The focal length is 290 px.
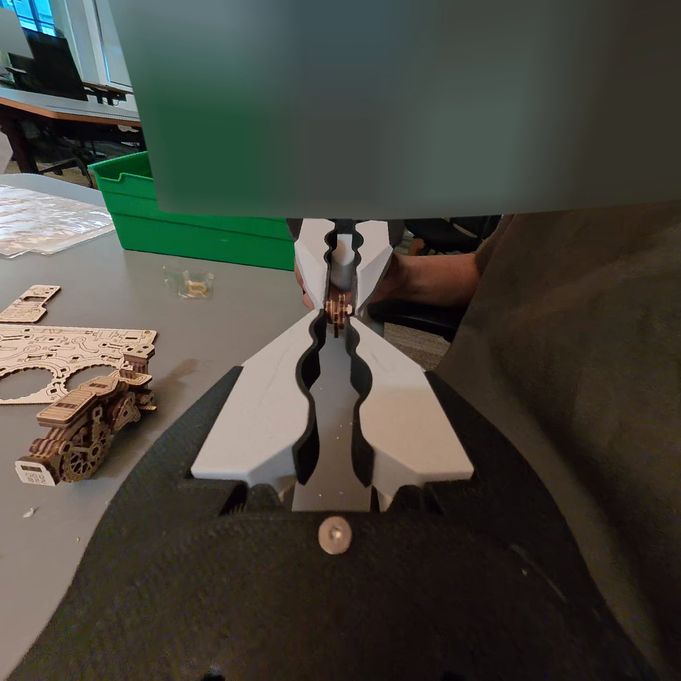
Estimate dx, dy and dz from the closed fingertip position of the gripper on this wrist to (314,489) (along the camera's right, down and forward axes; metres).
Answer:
(-0.018, 0.115, 0.041)

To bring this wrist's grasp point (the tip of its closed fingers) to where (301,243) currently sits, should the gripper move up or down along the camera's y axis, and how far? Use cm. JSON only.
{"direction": "up", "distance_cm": 5.0}

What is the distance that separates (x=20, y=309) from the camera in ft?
0.872

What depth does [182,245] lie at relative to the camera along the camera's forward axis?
413 mm

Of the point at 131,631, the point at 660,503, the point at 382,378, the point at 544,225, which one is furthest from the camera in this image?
the point at 544,225

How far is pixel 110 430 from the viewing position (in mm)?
181

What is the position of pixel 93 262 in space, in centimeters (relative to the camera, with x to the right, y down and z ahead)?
(-31.4, -9.9, 36.3)

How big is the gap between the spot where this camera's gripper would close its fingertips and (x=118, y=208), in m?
0.392

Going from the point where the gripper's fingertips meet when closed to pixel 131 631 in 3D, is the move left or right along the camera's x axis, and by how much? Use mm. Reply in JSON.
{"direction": "left", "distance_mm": 29}

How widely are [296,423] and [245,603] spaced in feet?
0.122

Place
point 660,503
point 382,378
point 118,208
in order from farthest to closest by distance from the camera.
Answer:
1. point 118,208
2. point 660,503
3. point 382,378

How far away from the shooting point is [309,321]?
4.74 inches

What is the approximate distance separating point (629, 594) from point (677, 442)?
0.074m

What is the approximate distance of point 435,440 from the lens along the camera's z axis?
0.071 meters

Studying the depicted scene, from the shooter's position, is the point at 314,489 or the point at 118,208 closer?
the point at 314,489

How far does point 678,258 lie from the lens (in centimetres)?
13.1

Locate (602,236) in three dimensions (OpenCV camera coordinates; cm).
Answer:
(16.2, -6.4, 17.6)

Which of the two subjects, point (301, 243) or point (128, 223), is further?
point (128, 223)

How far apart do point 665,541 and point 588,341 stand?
0.303ft

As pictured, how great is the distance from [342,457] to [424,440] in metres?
0.160

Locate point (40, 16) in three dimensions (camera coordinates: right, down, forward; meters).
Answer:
(-4.690, -5.061, 4.463)

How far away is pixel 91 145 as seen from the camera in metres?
3.573

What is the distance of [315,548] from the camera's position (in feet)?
0.159

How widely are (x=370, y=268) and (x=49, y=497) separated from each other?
0.732 ft

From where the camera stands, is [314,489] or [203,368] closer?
[314,489]

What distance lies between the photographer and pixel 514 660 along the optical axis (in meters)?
0.038

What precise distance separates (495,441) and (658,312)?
0.422 ft
